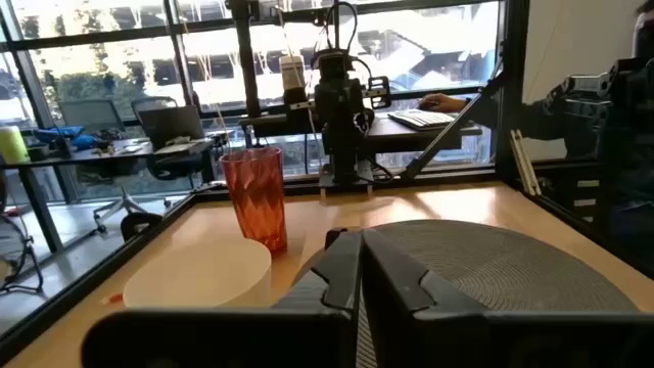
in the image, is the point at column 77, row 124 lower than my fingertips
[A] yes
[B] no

B

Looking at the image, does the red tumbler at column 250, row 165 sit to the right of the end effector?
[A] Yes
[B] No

B

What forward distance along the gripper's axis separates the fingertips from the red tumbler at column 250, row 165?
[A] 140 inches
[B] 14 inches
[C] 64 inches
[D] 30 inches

B

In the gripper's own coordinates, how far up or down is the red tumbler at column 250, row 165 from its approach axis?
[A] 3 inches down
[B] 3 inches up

A

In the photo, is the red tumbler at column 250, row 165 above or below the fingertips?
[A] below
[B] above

B

